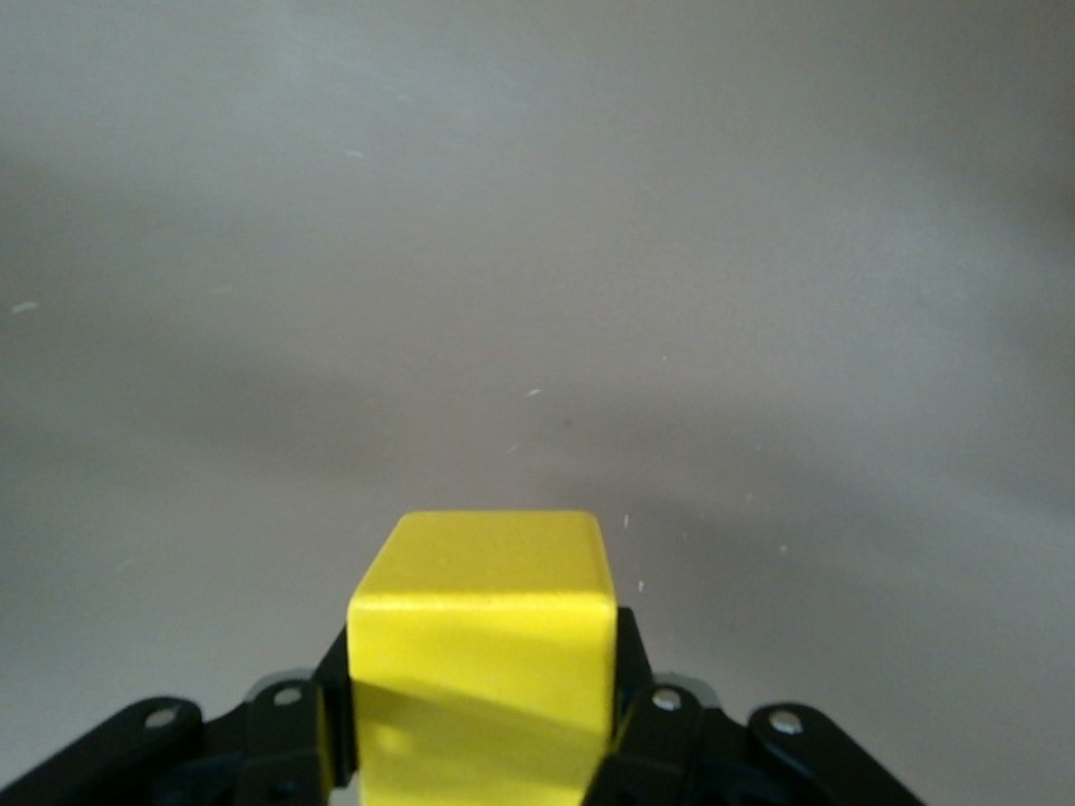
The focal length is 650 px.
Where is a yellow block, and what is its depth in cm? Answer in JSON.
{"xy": [482, 612], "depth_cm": 12.4}
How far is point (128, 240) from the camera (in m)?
0.32
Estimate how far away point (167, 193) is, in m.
0.31
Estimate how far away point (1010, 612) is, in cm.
34.1
